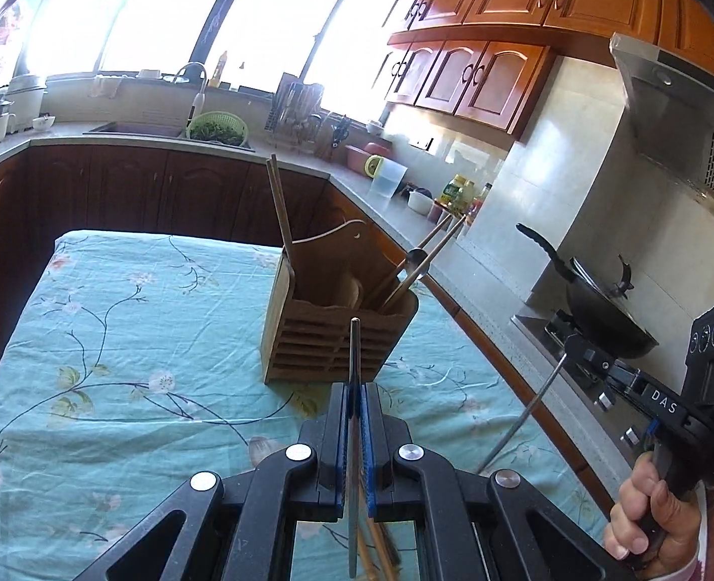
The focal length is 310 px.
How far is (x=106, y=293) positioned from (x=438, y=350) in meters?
0.540

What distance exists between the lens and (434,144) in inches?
61.50

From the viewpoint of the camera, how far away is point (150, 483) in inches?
6.93

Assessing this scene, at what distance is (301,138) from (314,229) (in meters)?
0.576

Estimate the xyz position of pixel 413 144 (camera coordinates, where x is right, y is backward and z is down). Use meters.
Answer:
(0.343, -1.714, -0.890)

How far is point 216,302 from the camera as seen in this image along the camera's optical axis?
40.5cm

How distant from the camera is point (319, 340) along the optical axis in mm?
317

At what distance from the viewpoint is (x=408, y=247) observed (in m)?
0.841

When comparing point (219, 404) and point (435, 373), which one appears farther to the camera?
point (435, 373)

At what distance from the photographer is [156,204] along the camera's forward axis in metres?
1.054

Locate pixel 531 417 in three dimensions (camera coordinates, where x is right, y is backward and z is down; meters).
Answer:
(0.317, -0.460, 0.224)

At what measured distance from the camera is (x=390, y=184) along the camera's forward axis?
4.285ft

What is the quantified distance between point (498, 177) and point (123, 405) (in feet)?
3.798

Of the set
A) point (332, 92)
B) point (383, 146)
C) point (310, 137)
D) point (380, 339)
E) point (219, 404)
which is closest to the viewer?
point (219, 404)

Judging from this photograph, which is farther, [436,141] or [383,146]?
[383,146]

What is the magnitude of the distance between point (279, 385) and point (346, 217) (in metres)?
0.914

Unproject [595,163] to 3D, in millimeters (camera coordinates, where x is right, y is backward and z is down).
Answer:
(691, -647, -388)

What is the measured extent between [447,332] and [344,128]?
139.7cm

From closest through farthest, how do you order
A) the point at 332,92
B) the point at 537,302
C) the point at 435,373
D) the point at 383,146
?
the point at 435,373 < the point at 537,302 < the point at 332,92 < the point at 383,146

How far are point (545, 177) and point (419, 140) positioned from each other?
1.039 meters

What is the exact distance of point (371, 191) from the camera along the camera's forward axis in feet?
4.190

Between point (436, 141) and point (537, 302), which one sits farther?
point (436, 141)

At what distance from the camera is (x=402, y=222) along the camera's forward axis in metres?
1.013
